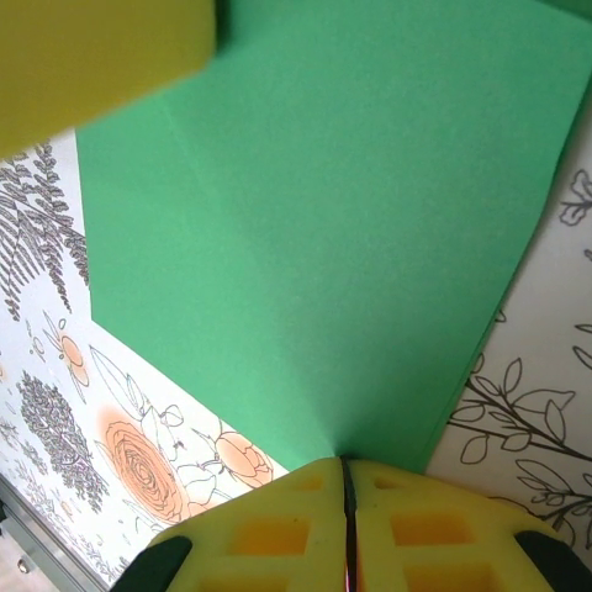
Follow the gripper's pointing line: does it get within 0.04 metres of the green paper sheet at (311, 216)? nope
